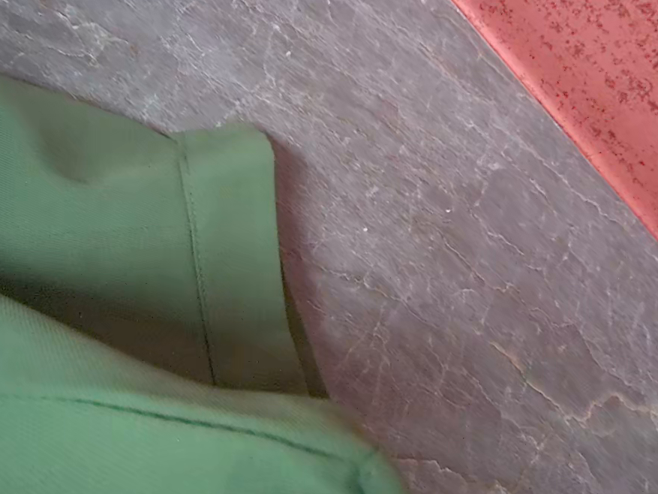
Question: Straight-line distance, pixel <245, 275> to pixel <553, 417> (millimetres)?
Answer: 202

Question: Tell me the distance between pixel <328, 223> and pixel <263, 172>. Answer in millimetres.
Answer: 45

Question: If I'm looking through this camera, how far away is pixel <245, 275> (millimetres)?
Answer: 241

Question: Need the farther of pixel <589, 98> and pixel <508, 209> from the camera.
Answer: pixel <589, 98>

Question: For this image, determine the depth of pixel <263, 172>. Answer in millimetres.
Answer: 261

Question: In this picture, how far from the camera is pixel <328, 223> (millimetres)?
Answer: 283

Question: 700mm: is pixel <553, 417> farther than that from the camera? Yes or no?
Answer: No

